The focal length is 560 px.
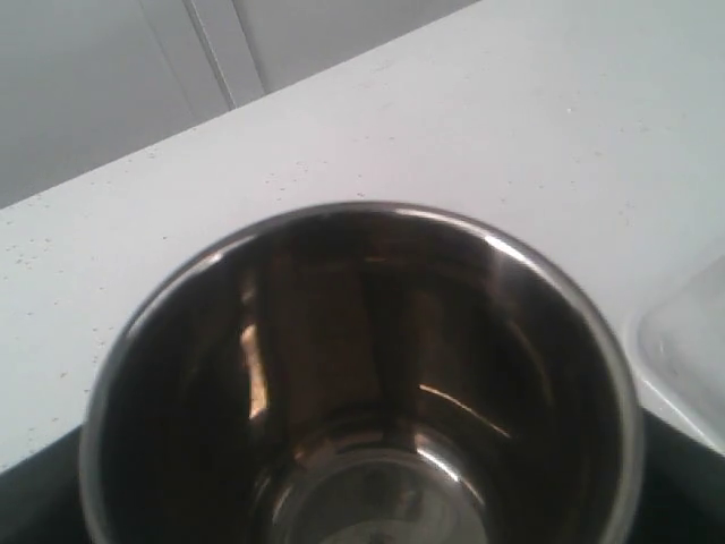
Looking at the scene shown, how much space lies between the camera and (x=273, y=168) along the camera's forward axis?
0.40 m

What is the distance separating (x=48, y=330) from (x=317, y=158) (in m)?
0.20

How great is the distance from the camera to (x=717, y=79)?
1.254 feet

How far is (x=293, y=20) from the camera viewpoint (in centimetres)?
88.9

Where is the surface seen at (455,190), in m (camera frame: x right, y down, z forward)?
(0.061, -0.036, 0.357)

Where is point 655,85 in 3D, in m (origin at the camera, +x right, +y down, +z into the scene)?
(0.203, -0.112, 0.390)

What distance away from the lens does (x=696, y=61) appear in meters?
0.40

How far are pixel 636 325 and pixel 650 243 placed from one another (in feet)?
0.19

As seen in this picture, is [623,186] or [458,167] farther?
[458,167]

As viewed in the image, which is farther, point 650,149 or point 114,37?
point 114,37

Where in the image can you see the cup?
[363,387]

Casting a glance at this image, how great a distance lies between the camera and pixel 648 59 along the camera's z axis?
0.41 m

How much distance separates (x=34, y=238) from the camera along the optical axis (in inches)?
15.45

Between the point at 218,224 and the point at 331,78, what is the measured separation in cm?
16.9

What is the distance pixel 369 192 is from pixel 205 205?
115 millimetres

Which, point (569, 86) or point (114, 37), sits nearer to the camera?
point (569, 86)

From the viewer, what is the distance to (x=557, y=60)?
42.7cm

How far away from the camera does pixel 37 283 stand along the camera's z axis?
36.3cm
